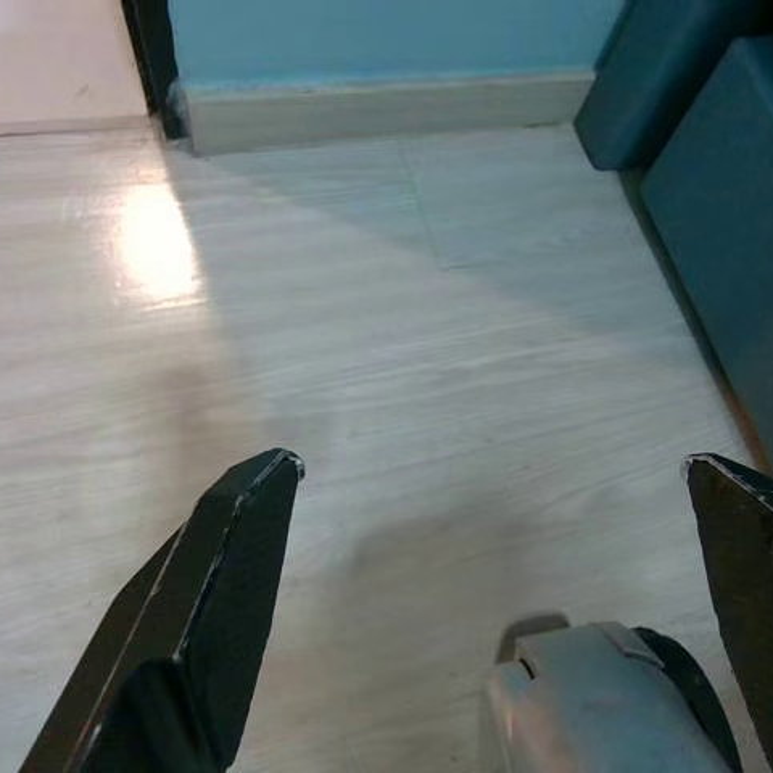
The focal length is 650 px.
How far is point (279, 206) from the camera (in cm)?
68.9
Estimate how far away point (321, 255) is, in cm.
67.4
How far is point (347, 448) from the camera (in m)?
0.590
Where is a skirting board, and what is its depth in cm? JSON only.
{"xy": [243, 119], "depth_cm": 66.0}
